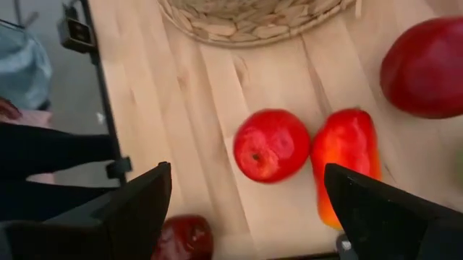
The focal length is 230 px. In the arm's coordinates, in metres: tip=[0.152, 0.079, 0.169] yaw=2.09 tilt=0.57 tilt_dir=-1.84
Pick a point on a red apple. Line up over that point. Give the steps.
Red apple: at (272, 138)
Spot straight below the gripper: (294, 154)
Error right in the picture ≈ -0.019 m
Error up in the picture ≈ 0.015 m
Picture right, in the arm's axes = (cos(yaw), sin(yaw)) = (cos(2.09), sin(2.09)) = (-0.496, 0.868)
Picture up, in the arm's axes = (-sin(yaw), cos(yaw)) = (-0.868, -0.496)
Move = error right × picture right + error up × picture up = -0.019 × (-0.496, 0.868) + 0.015 × (-0.868, -0.496) = (-0.004, -0.024) m
New position = tip + move = (0.152, 0.079) + (-0.004, -0.024) = (0.148, 0.055) m
Distance to move = √((-0.004)² + (-0.024)²) = 0.024 m
Lined up to begin with (within 0.02 m)? 0.024 ≥ 0.02, so no
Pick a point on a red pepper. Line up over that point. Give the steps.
Red pepper: at (185, 242)
Spot straight below the gripper: (294, 154)
Error right in the picture ≈ -0.125 m
Error up in the picture ≈ -0.106 m
Picture right, in the arm's axes = (cos(yaw), sin(yaw)) = (cos(2.09), sin(2.09)) = (-0.496, 0.868)
Picture up, in the arm's axes = (-sin(yaw), cos(yaw)) = (-0.868, -0.496)
Move = error right × picture right + error up × picture up = -0.125 × (-0.496, 0.868) + (-0.106) × (-0.868, -0.496) = (0.154, -0.056) m
New position = tip + move = (0.152, 0.079) + (0.154, -0.056) = (0.306, 0.023) m
Distance to move = √(0.154² + (-0.056)²) = 0.164 m
Lined up to begin with (within 0.02 m)? 0.164 ≥ 0.02, so no
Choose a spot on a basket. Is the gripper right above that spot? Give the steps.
Basket: at (226, 22)
Spot straight below the gripper: (294, 154)
Error right in the picture ≈ -0.090 m
Error up in the picture ≈ 0.167 m
Picture right, in the arm's axes = (cos(yaw), sin(yaw)) = (cos(2.09), sin(2.09)) = (-0.496, 0.868)
Picture up, in the arm's axes = (-sin(yaw), cos(yaw)) = (-0.868, -0.496)
Move = error right × picture right + error up × picture up = -0.090 × (-0.496, 0.868) + 0.167 × (-0.868, -0.496) = (-0.100, -0.161) m
New position = tip + move = (0.152, 0.079) + (-0.100, -0.161) = (0.052, -0.082) m
Distance to move = √((-0.100)² + (-0.161)²) = 0.190 m
Lined up (within 0.02 m)? 0.190 ≥ 0.02, so no
